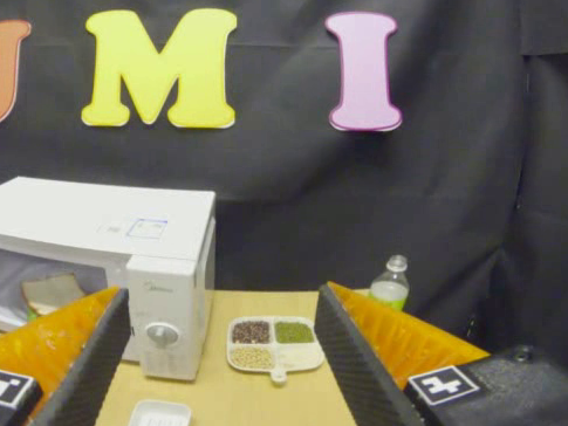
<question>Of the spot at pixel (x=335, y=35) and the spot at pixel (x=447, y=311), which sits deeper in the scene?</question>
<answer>The spot at pixel (x=447, y=311).</answer>
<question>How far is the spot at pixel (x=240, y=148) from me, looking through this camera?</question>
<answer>81 centimeters.</answer>
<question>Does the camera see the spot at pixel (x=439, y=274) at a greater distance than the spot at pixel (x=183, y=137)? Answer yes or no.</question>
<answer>Yes.</answer>
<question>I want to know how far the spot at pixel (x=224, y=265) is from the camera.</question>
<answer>91 centimeters.</answer>
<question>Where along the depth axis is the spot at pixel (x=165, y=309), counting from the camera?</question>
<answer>43 centimeters.</answer>
